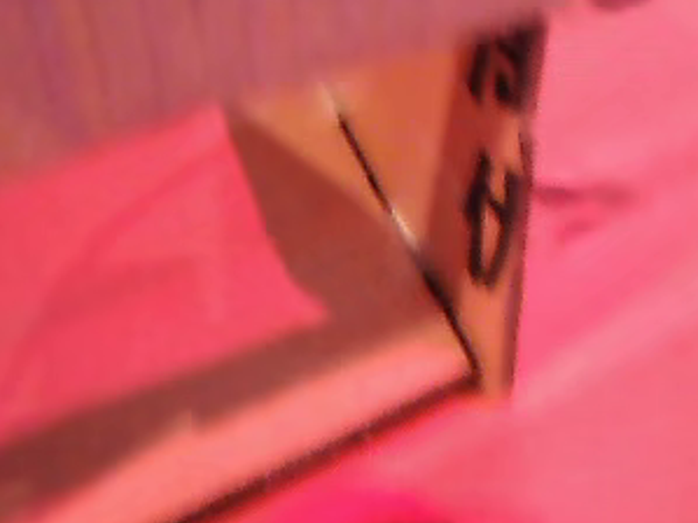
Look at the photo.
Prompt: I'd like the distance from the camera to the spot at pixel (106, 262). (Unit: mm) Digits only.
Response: 244

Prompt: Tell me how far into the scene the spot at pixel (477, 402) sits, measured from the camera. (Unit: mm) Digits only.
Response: 253

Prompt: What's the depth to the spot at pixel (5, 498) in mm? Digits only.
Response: 217

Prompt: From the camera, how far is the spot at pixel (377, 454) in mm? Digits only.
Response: 241

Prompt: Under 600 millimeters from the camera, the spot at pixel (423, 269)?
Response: Yes.

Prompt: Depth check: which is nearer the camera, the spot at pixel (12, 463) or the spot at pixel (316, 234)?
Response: spot at pixel (12, 463)

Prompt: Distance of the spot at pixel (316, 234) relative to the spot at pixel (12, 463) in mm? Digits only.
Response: 85

